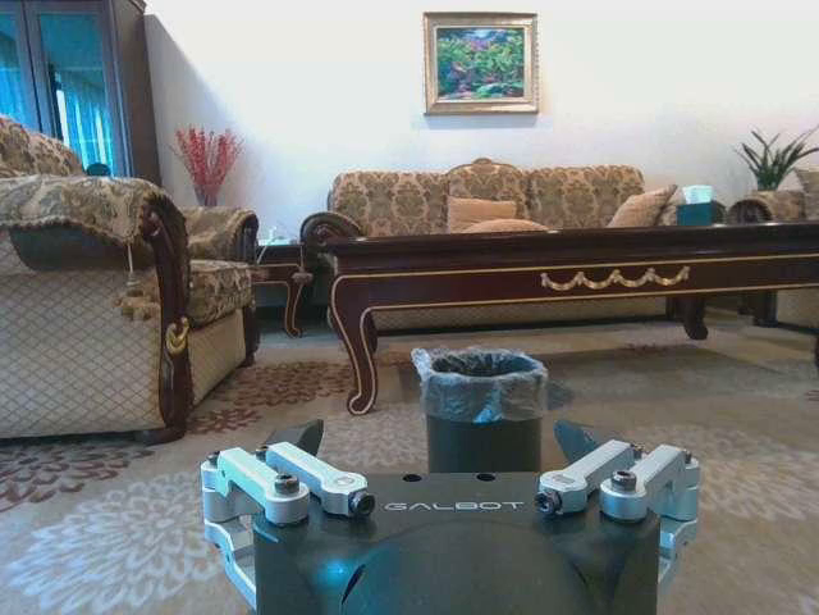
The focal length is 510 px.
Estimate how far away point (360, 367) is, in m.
1.483
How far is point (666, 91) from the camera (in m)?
3.581
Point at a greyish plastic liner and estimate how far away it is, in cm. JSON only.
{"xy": [474, 385], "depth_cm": 85.1}
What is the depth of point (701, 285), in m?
1.531
